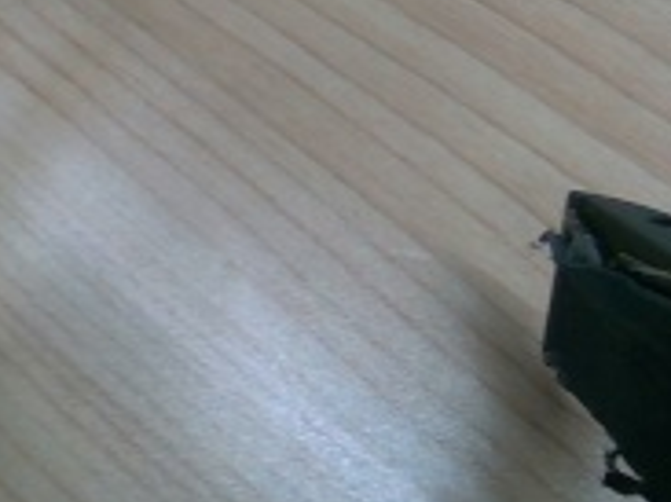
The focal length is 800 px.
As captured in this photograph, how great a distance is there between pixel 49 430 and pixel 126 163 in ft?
0.134

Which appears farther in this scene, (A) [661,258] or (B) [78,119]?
(B) [78,119]

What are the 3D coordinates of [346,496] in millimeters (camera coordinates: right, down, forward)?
(1, 30, 103)

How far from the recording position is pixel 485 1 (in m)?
0.141

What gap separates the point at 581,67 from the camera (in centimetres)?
13.7

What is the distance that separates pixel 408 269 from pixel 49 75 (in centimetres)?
6.4

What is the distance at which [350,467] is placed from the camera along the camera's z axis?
0.105 metres

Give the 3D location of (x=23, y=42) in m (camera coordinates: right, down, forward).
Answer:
(-0.051, -0.035, 0.124)

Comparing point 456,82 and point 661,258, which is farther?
point 456,82

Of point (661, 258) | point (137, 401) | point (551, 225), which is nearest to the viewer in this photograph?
point (661, 258)

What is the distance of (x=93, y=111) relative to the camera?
120mm

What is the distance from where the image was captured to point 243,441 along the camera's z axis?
104mm

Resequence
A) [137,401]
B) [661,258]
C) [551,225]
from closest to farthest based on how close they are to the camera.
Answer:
[661,258] → [137,401] → [551,225]

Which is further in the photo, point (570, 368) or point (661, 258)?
point (570, 368)

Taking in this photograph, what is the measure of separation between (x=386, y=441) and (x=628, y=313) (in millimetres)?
37

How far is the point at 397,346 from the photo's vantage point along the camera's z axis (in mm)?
112

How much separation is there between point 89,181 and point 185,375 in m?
0.033

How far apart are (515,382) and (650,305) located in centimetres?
3.6

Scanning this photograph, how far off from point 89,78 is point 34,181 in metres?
0.020

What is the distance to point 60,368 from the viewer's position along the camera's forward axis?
10.3 cm

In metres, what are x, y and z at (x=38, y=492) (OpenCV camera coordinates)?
(-0.037, 0.030, 0.097)

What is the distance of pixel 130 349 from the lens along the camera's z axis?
10.6 centimetres

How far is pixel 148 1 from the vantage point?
131mm
